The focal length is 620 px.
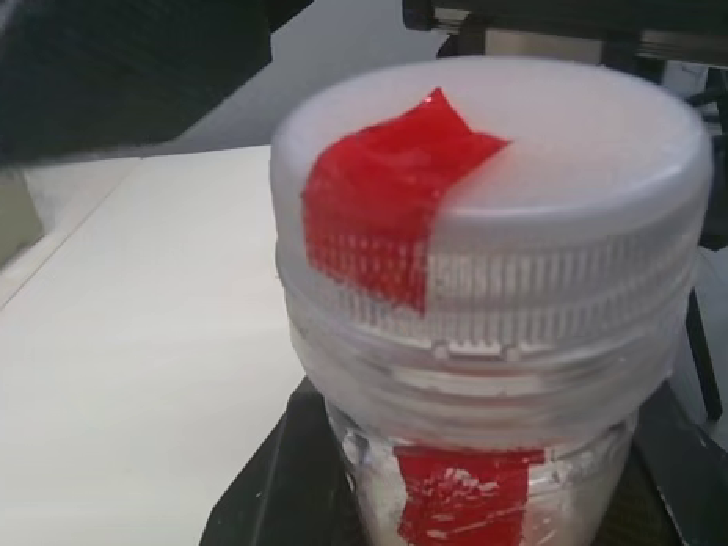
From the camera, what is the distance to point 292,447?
6.5cm

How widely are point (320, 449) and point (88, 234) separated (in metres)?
0.509

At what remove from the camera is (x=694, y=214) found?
5.2cm

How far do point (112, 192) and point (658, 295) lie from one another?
60.5cm

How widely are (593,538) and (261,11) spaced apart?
0.076 meters

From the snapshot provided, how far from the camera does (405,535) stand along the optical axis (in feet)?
0.193

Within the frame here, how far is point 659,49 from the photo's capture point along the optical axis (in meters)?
0.090

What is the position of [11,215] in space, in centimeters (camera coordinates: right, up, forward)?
(-26.9, 4.3, 49.4)

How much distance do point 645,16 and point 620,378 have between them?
0.199ft

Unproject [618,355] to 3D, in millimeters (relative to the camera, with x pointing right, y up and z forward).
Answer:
(22, -7, 51)

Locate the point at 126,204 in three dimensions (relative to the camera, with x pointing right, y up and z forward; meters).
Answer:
(-0.209, 0.059, 0.565)

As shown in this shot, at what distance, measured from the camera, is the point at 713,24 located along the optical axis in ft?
0.277

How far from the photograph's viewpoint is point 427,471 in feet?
0.178

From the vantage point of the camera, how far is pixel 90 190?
0.603 m

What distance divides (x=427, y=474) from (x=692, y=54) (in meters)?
0.073

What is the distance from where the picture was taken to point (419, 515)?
5.6 centimetres

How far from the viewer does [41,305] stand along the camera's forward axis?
43.0 cm
